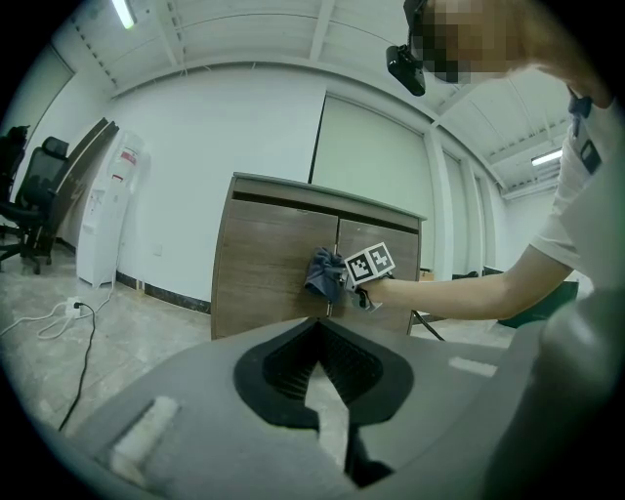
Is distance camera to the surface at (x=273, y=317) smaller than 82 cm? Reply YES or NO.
YES.
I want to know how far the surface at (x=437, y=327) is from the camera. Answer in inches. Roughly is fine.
40
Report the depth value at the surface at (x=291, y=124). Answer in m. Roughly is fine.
1.03
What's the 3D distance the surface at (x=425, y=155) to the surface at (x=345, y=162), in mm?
1308
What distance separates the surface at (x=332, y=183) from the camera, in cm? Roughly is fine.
127
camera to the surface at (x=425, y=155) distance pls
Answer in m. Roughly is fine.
1.53
